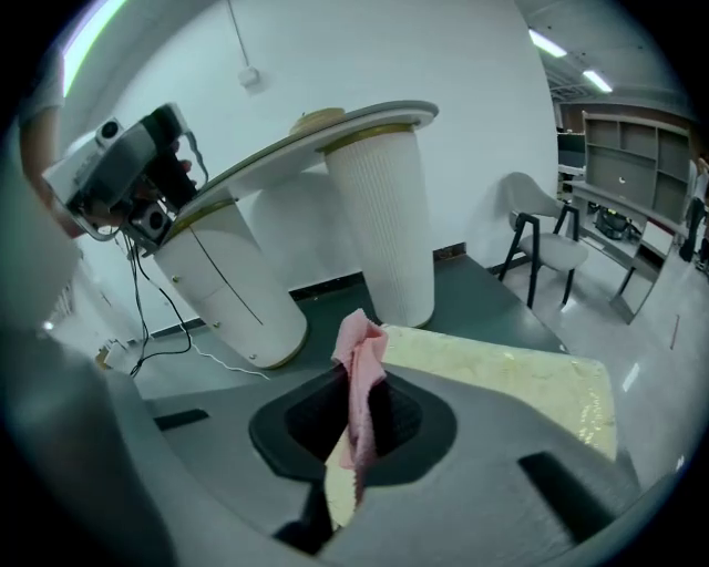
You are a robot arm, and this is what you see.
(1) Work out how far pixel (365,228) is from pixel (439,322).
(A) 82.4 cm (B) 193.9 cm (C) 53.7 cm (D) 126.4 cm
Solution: C
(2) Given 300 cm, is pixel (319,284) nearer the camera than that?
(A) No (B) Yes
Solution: B
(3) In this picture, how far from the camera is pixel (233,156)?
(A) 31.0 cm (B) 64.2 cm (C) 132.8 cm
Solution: B
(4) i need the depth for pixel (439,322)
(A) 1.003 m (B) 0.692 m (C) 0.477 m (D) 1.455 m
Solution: B
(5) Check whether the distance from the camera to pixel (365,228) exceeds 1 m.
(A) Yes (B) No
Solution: B
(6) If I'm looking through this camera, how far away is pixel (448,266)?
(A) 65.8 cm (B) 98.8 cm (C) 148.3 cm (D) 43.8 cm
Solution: B
